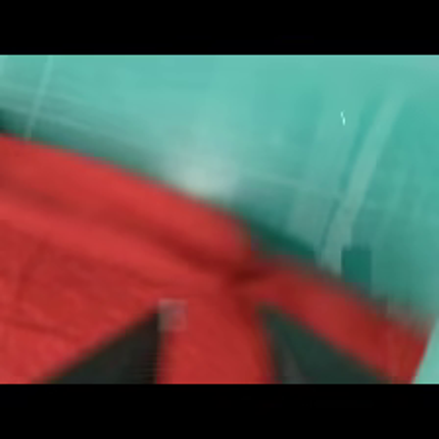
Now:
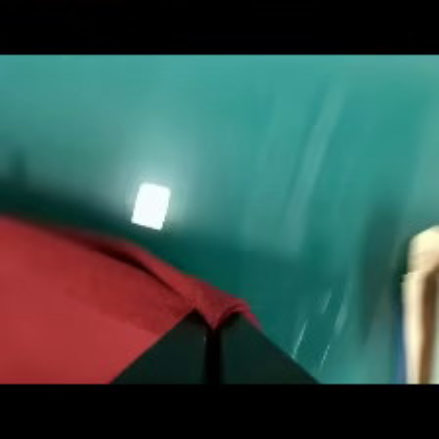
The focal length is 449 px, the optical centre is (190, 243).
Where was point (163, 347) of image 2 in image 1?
on the gripper
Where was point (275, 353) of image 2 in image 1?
on the gripper
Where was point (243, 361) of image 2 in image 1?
on the gripper
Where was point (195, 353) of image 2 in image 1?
on the gripper
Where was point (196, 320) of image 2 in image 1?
on the gripper
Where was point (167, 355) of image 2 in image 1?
on the gripper
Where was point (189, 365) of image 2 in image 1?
on the gripper
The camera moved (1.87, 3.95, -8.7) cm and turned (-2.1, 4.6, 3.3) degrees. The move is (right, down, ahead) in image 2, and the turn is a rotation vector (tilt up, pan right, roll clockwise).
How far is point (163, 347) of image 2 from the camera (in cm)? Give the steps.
Match in image 1: it moves with the camera, so can't triangulate
Estimated depth: about 14.8 cm
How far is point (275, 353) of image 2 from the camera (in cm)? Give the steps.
Match in image 1: it moves with the camera, so can't triangulate
Estimated depth: about 14.2 cm
